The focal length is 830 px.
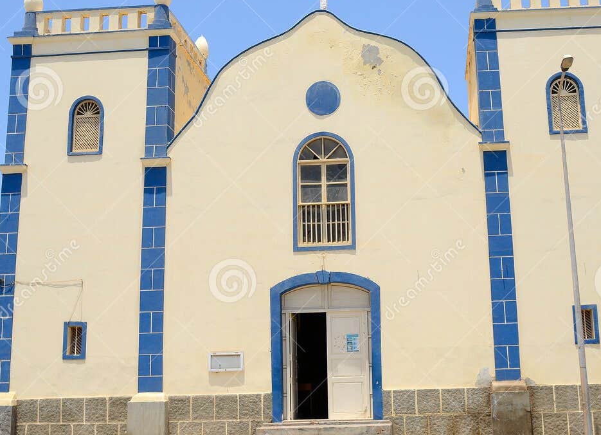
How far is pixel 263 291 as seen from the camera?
607 inches

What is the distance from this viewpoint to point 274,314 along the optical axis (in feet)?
50.2

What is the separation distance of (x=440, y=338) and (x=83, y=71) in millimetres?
8789

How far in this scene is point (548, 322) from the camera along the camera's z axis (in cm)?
1470

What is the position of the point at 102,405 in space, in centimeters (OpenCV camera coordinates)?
(-360, 342, 1534)

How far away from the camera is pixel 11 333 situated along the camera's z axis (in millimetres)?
15841

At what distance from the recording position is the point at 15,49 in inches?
671

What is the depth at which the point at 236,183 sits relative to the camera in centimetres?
1590

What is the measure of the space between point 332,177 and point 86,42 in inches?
227

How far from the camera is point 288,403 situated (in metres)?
15.2

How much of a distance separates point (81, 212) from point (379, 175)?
5767 mm

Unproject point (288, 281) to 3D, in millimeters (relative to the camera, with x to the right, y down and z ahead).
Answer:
(-210, 1175, 15319)

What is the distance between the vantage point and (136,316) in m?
15.6

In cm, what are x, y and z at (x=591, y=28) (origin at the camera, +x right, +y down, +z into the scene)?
(563, -366, 1582)

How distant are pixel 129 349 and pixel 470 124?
765cm

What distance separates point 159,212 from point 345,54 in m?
4.72

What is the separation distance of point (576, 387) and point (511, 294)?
6.35 ft

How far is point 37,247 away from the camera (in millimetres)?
16138
